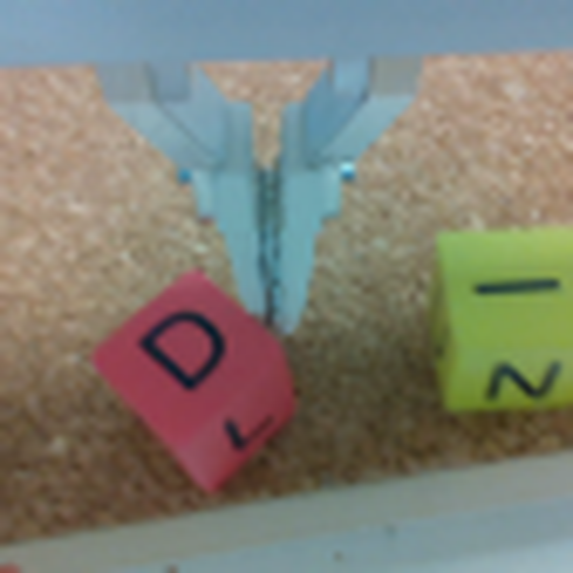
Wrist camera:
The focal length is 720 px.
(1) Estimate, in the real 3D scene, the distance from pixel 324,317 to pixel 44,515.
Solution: 0.094 metres
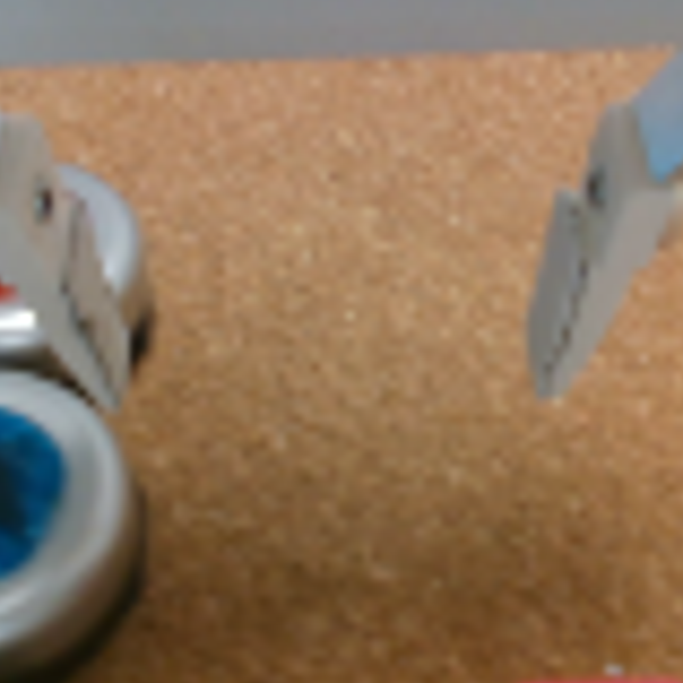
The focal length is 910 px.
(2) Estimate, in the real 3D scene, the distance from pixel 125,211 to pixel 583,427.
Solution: 0.145 metres
